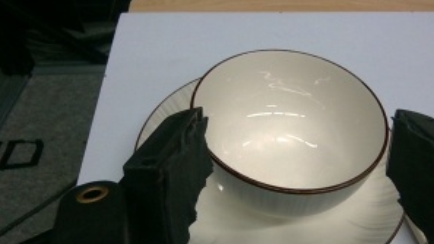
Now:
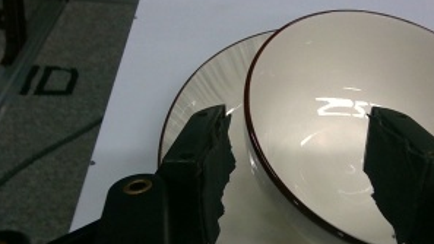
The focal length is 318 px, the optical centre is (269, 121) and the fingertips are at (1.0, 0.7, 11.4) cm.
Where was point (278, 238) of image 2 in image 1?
[245, 224]
